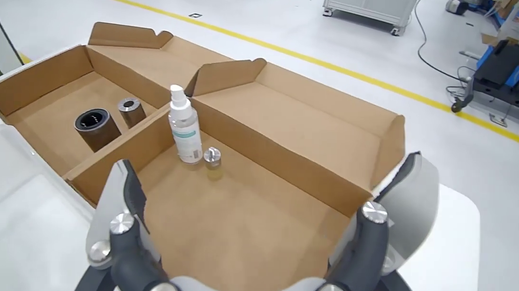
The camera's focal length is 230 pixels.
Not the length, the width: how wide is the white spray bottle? approx. 38 mm
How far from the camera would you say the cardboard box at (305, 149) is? approx. 335 mm
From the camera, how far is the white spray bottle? approx. 308 mm
